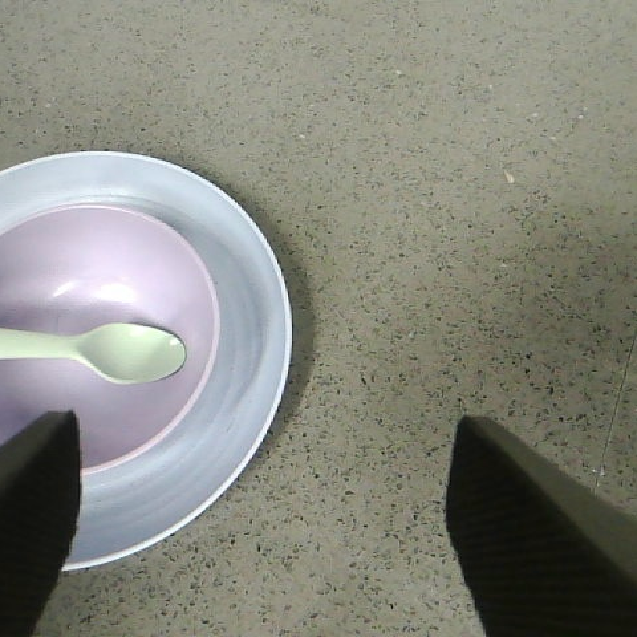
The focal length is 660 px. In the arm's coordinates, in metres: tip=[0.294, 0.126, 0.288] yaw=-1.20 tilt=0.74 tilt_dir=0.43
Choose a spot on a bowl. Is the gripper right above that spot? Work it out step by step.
Bowl: pixel (145, 487)
Spot straight below the gripper: (288, 516)
Error right in the picture ≈ -0.068 m
Error up in the picture ≈ 0.012 m
Picture right, in the arm's axes = (cos(yaw), sin(yaw)) = (cos(-1.20), sin(-1.20)) = (0.362, -0.932)
Picture up, in the arm's axes = (-sin(yaw), cos(yaw)) = (0.932, 0.362)
Move = error right · picture right + error up · picture up = -0.068 · (0.362, -0.932) + 0.012 · (0.932, 0.362) = (-0.013, 0.068) m
Goal = tip + move = (0.294, 0.126) + (-0.013, 0.068) = (0.281, 0.194) m
Length of the move = √((-0.013)² + 0.068²) = 0.069 m
Lined up (within 0.02 m)? 0.069 ≥ 0.02, so no
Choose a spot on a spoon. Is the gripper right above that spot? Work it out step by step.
Spoon: pixel (128, 352)
Spot straight below the gripper: (288, 516)
Error right in the picture ≈ -0.081 m
Error up in the picture ≈ 0.076 m
Picture right, in the arm's axes = (cos(yaw), sin(yaw)) = (cos(-1.20), sin(-1.20)) = (0.362, -0.932)
Picture up, in the arm's axes = (-sin(yaw), cos(yaw)) = (0.932, 0.362)
Move = error right · picture right + error up · picture up = -0.081 · (0.362, -0.932) + 0.076 · (0.932, 0.362) = (0.042, 0.103) m
Goal = tip + move = (0.294, 0.126) + (0.042, 0.103) = (0.336, 0.229) m
Length of the move = √(0.042² + 0.103²) = 0.111 m
Lined up (within 0.02 m)? 0.111 ≥ 0.02, so no
